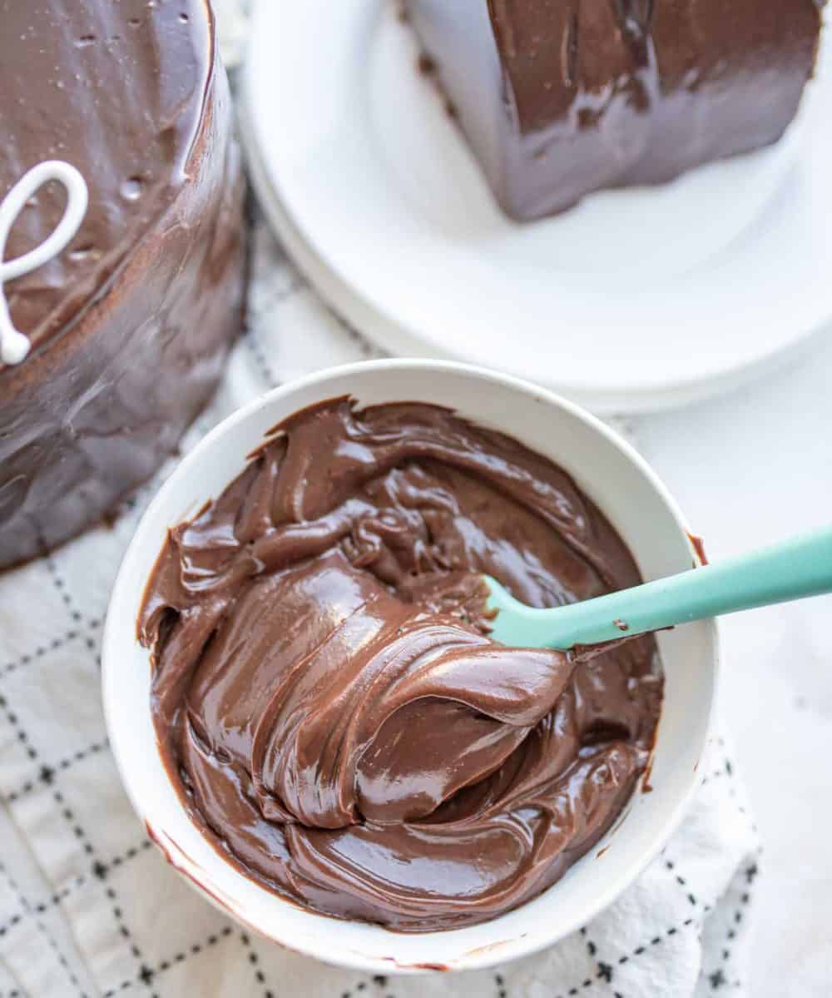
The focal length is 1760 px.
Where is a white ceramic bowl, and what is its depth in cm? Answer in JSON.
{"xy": [626, 515], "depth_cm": 41.4}
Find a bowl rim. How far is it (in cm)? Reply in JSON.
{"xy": [206, 882], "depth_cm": 39.0}
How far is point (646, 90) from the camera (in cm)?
47.1
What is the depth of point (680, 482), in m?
0.494
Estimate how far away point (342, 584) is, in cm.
41.1
